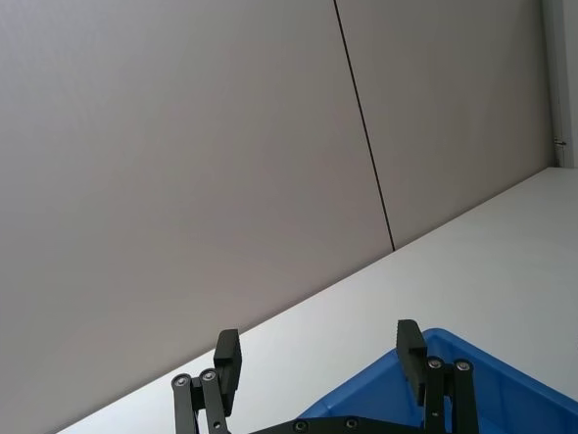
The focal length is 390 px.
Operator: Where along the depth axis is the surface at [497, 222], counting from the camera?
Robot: 626 millimetres.
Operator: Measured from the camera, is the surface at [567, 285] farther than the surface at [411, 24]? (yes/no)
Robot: No.
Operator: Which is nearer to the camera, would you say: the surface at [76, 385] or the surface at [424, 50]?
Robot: The surface at [76, 385].
